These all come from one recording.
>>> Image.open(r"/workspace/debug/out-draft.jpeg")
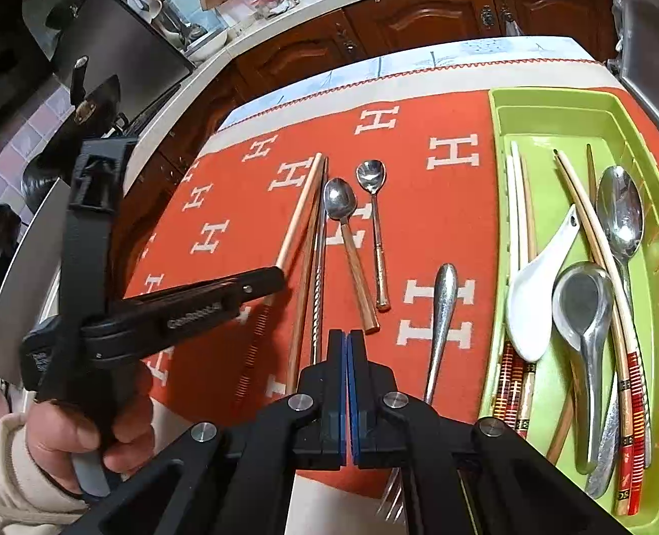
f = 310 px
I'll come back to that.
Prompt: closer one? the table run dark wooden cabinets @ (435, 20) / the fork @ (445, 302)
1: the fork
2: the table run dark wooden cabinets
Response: 1

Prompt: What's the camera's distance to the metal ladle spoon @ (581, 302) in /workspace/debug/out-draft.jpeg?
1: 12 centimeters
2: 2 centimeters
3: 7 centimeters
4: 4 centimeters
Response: 1

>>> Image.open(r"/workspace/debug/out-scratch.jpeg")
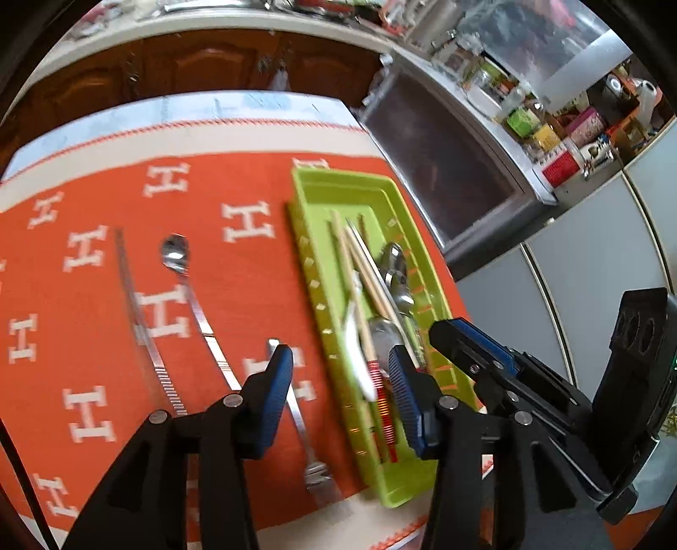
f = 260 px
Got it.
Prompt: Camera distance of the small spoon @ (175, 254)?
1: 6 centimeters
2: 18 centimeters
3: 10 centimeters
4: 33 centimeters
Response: 2

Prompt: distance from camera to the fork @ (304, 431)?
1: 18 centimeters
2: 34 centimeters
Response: 1

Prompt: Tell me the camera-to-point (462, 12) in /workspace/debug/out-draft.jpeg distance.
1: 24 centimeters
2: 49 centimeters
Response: 2

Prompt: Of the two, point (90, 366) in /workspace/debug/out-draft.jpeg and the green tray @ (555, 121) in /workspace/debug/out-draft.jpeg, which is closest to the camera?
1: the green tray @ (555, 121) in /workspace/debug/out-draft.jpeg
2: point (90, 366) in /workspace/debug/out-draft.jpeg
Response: 2

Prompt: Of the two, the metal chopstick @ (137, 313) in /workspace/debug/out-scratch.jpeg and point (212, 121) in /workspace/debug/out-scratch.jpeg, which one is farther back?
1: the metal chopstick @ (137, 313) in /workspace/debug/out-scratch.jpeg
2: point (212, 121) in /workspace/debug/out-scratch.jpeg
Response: 2

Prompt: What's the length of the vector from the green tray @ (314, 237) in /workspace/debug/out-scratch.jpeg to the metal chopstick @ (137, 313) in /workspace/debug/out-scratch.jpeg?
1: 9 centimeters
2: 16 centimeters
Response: 2

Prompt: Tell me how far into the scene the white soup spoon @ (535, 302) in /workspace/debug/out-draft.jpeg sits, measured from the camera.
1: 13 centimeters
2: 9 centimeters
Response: 1

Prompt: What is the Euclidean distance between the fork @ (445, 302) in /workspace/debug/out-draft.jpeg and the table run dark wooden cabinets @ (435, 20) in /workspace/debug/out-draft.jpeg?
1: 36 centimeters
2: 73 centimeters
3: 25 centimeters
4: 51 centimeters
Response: 2

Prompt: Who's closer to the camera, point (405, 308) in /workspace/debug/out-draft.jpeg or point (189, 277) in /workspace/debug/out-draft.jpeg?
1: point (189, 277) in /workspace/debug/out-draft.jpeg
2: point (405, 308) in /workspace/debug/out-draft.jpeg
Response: 2

